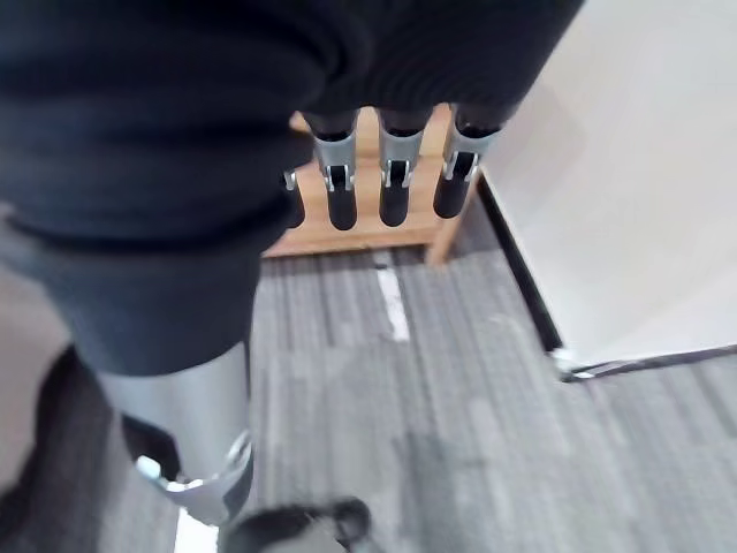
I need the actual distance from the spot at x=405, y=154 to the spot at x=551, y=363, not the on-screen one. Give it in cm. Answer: 64.2 centimetres
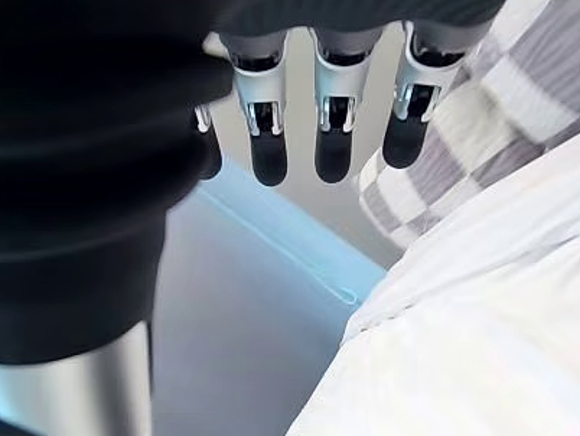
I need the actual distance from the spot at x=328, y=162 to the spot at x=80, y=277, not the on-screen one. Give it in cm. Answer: 19.4 centimetres
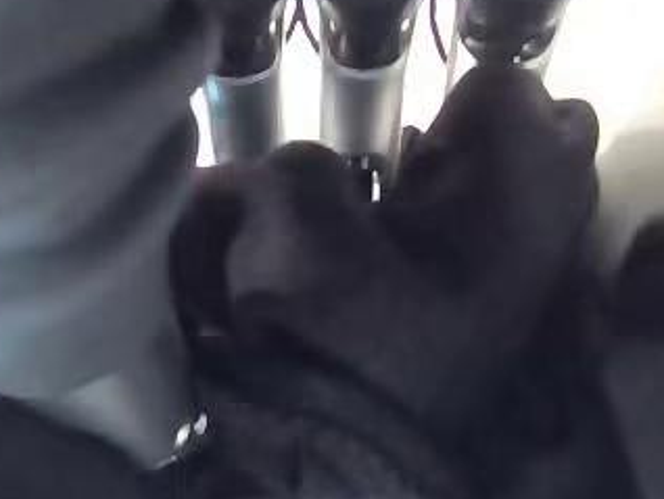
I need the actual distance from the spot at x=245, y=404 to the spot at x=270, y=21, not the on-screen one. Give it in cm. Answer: 5.6 centimetres
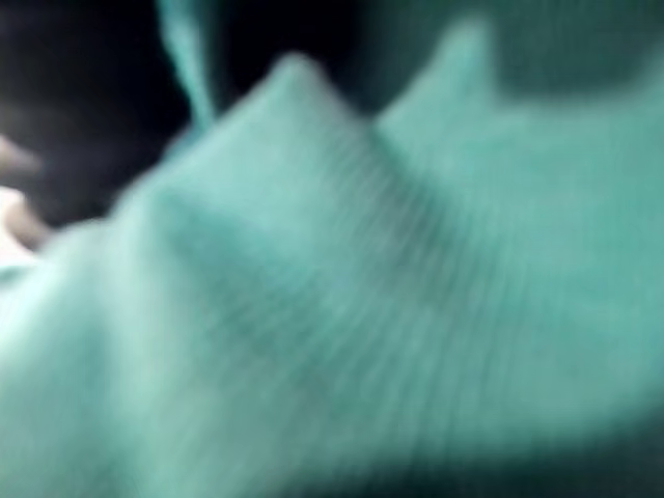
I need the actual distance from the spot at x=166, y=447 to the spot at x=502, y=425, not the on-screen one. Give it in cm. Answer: 3.4 centimetres
